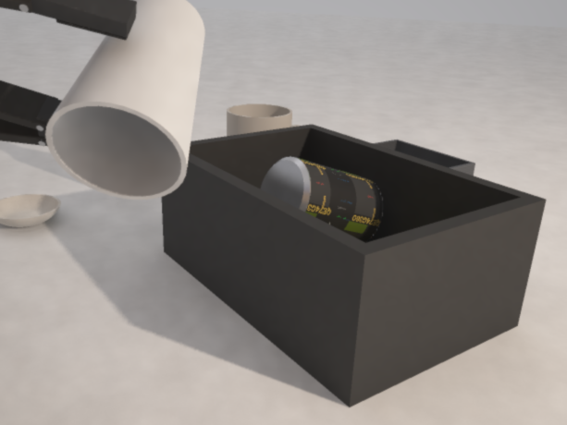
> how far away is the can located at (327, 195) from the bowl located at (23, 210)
~0.405 meters
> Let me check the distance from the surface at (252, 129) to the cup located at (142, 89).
~0.467 meters
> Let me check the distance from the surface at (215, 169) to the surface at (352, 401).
~0.232 meters
